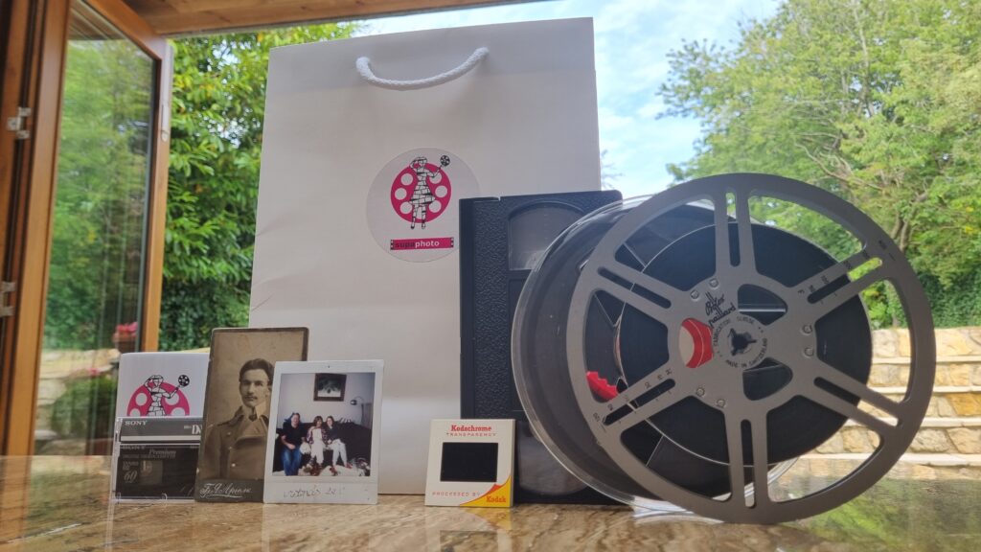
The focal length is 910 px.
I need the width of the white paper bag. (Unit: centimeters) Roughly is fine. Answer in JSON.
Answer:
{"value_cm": 23}
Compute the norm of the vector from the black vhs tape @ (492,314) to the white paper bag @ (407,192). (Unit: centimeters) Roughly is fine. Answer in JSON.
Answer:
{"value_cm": 12}
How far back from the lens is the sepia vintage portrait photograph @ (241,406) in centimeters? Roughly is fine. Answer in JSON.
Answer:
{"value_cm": 55}
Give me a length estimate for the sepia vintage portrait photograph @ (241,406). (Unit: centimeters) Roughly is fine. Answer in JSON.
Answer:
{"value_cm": 11}
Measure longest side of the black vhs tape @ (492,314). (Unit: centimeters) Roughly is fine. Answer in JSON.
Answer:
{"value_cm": 18}
